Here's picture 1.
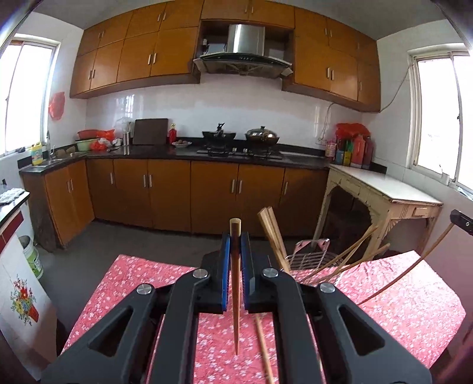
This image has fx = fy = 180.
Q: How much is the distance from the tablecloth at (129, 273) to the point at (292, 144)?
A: 1.93 metres
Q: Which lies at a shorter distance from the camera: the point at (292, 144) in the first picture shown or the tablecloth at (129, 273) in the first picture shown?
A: the tablecloth at (129, 273) in the first picture shown
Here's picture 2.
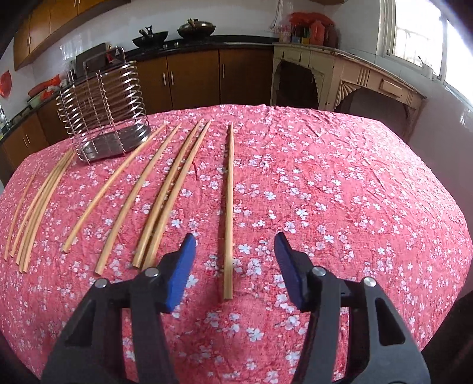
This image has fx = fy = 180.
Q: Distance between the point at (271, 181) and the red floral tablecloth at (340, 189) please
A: 0.09 metres
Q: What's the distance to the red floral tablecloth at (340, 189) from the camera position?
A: 0.20 metres
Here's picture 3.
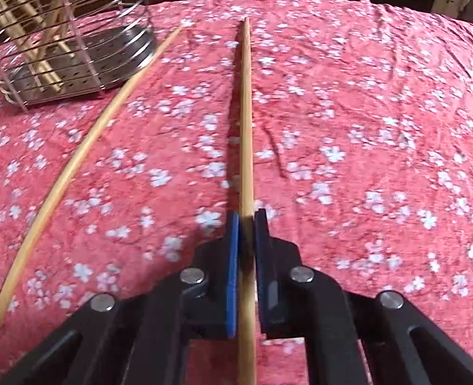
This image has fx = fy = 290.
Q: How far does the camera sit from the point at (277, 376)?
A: 0.10 metres
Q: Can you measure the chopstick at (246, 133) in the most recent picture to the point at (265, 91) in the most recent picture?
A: 0.04 metres
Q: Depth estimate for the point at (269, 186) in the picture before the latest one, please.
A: 0.20 metres
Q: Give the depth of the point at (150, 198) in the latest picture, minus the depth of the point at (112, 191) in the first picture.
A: -1.31 metres
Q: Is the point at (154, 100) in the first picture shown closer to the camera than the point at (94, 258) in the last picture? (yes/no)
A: no
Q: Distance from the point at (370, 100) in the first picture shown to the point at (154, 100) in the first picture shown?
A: 2.37 metres
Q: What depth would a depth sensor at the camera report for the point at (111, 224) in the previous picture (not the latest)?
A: 0.16 metres
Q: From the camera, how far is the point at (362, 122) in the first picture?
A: 1.80 metres
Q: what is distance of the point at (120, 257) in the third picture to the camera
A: 0.13 metres
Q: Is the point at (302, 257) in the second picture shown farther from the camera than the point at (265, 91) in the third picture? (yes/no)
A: no
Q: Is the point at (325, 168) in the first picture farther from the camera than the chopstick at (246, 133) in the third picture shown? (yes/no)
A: yes
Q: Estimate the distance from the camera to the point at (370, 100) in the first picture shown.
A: 1.38 metres
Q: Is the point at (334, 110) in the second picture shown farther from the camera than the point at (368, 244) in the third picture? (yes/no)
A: yes
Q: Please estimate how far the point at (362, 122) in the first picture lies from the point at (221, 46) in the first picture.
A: 1.92 metres
